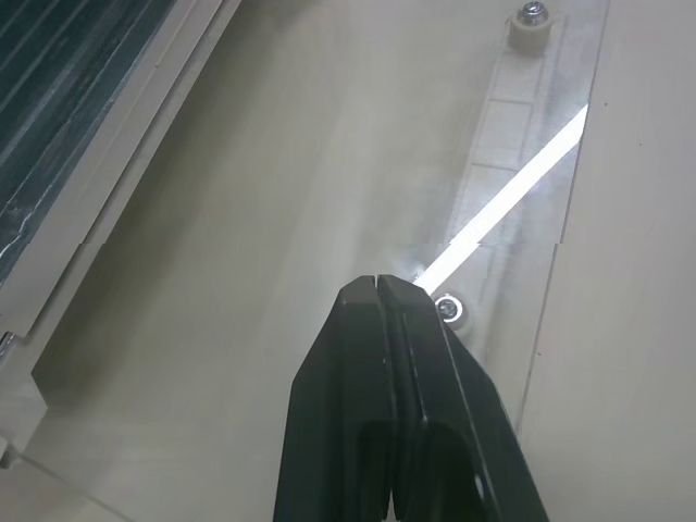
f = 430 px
[INFO] the point at x=383, y=174 z-depth: 5.6 in
[INFO] the point at x=340, y=309 depth value: 3.0 in
[INFO] lens-to-point at x=107, y=61 distance: 5.2 in
[INFO] the point at x=61, y=184 depth (from camera): 4.6 in
[INFO] the point at x=386, y=385 depth: 2.4 in
[INFO] camera range to the point at x=440, y=179: 5.3 in
